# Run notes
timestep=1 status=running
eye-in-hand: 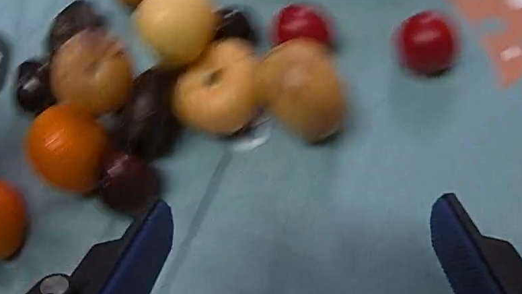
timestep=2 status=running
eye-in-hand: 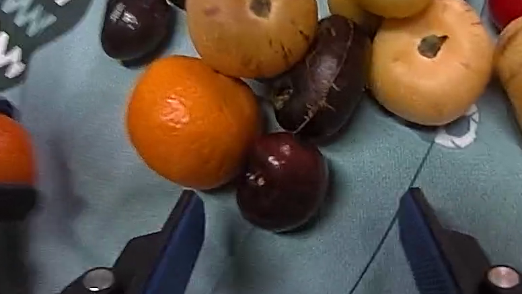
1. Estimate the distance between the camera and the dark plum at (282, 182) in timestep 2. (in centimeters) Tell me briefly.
Maybe 12 cm.
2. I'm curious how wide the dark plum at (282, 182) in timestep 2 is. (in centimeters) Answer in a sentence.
I'd estimate 3 cm.
